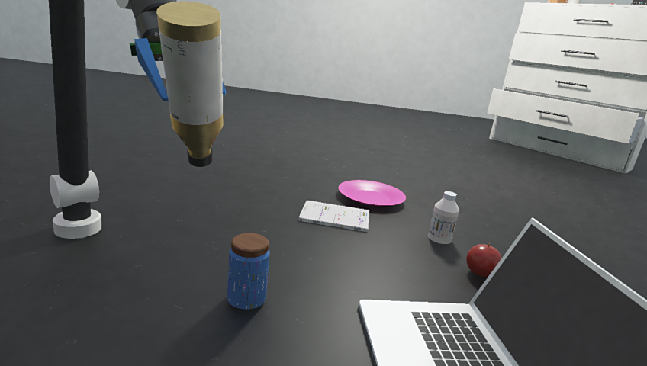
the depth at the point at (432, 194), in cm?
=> 137.6 cm
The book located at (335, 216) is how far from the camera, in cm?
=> 107.8 cm
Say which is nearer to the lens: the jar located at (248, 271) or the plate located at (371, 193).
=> the jar
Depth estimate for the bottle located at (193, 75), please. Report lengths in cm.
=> 39.3 cm
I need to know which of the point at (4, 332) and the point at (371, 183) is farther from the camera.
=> the point at (371, 183)
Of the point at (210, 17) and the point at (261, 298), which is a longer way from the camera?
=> the point at (261, 298)
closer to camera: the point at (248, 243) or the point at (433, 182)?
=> the point at (248, 243)
